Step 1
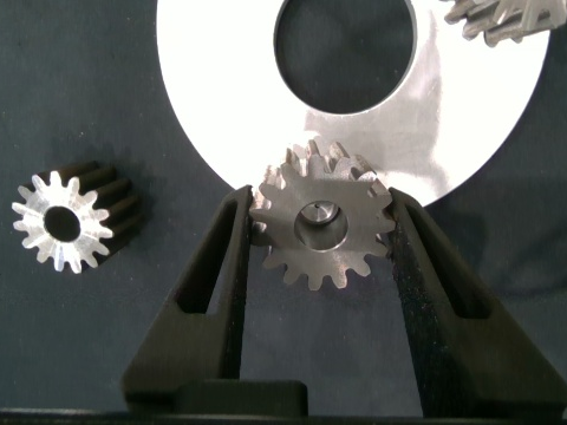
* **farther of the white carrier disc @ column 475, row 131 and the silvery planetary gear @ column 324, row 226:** The white carrier disc
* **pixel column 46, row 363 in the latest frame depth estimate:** 202 millimeters
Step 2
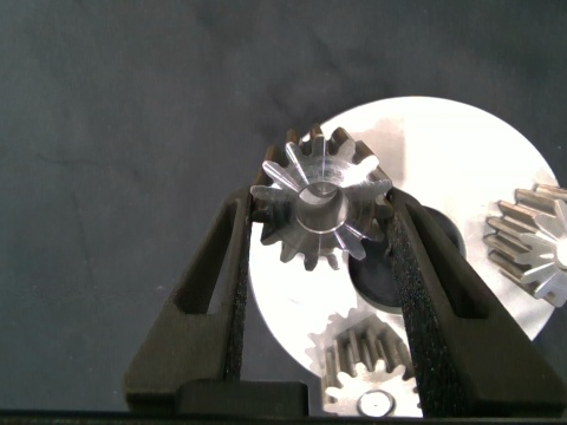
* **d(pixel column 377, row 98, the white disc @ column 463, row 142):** 40 millimeters
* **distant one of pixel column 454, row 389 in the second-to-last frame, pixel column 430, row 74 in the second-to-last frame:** Pixel column 430, row 74 in the second-to-last frame
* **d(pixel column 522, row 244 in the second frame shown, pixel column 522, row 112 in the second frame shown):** 58 millimeters
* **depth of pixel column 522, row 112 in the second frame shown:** 158 millimeters
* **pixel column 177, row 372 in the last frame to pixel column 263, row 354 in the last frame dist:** 128 millimeters
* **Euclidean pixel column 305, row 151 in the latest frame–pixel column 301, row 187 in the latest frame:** 14 millimeters
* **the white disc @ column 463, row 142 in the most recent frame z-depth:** 156 millimeters
